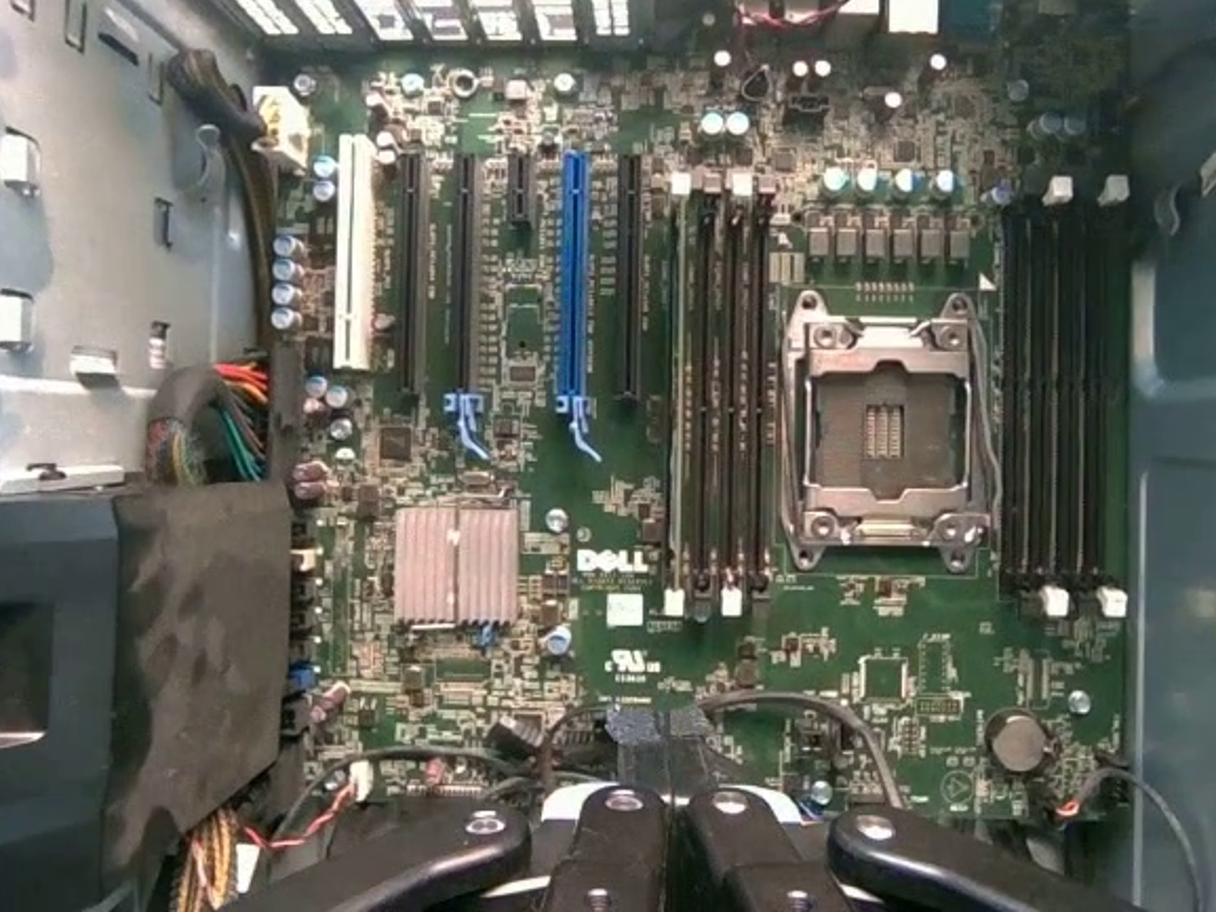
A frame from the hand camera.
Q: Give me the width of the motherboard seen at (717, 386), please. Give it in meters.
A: It measures about 0.307 m.
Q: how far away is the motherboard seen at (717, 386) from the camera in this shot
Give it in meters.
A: About 0.311 m from the camera.
